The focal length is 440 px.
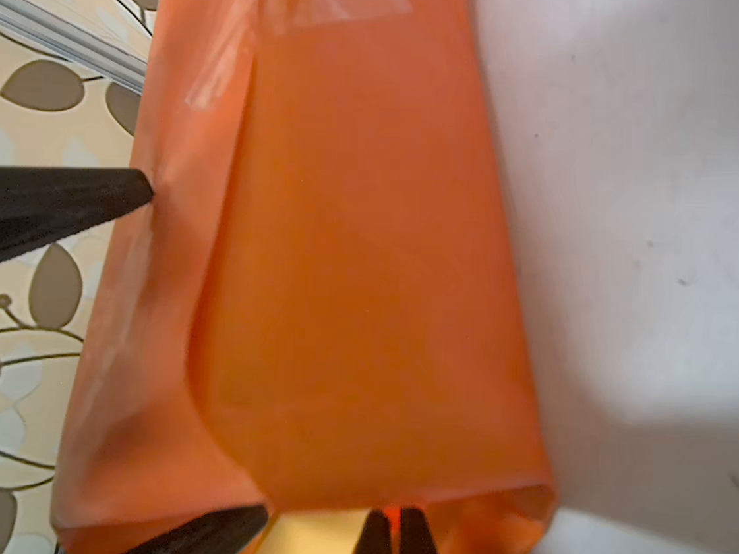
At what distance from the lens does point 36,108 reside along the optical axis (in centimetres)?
64.9

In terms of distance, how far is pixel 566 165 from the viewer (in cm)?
10.4

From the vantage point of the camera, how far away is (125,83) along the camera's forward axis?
0.72 m

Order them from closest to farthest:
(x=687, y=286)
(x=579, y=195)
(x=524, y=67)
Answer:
(x=687, y=286) < (x=579, y=195) < (x=524, y=67)

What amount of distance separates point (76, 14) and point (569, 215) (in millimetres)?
778

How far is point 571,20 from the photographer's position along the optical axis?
0.11 meters

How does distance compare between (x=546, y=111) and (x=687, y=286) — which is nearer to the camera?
(x=687, y=286)

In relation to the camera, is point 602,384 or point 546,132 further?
point 546,132

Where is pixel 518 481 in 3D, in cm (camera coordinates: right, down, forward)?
(3.0, 3.9, 8.8)

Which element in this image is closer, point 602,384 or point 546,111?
point 602,384

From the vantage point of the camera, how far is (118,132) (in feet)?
2.32

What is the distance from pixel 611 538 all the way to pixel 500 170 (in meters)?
0.08

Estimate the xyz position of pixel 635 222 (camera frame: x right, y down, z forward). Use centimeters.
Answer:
(5.5, -1.0, 8.8)

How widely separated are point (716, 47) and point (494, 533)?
0.10 meters

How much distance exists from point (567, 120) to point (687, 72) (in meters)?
0.03

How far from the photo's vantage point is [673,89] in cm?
8.8

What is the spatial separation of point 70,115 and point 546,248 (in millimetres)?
773

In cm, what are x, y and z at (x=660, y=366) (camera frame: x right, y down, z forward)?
(5.4, 1.6, 7.9)

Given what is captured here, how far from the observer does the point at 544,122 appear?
0.11 metres

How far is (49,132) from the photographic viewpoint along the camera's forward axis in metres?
0.66

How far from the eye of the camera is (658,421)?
0.08 m

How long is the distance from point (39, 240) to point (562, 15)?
0.16 m

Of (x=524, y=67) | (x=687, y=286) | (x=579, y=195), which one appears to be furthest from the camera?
(x=524, y=67)
